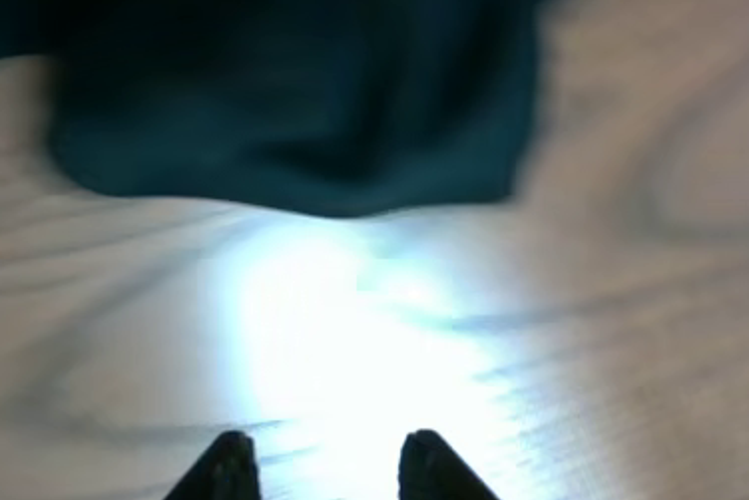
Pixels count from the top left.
What two moves in the plane at right angles to the fingers would put the TCP in line with the black fabric at 277,22? Answer in mm.
Answer:
14 mm to the left and 46 mm up, roughly.
How far away from the viewer does the black fabric at 277,22 sit? Answer in mm.
Answer:
It's roughly 183 mm from the lens.
